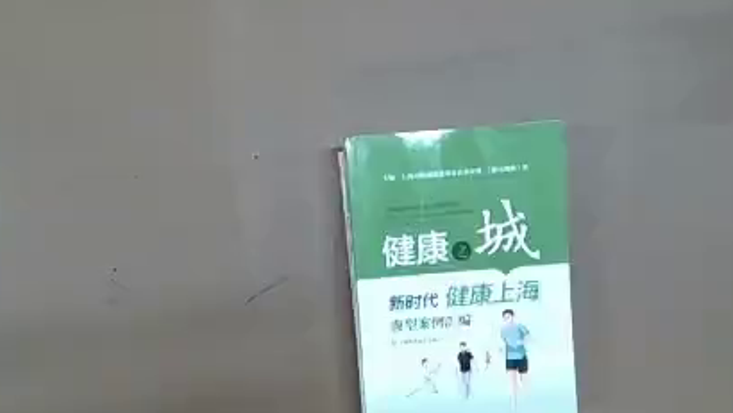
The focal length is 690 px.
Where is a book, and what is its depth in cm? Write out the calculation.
Pixel: (456, 213)
Opposite edges: (352, 284), (568, 270)
Span in pixels = sqrt((568 - 352)**2 + (284 - 270)**2) = 216 px
True span ~ 17.4 cm
Distance = focal length * true span / span in pixels = 690 * 17.4 / 216 = 55.6 cm
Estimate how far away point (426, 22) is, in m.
0.577
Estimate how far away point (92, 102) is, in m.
0.582
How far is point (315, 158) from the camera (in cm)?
58.7
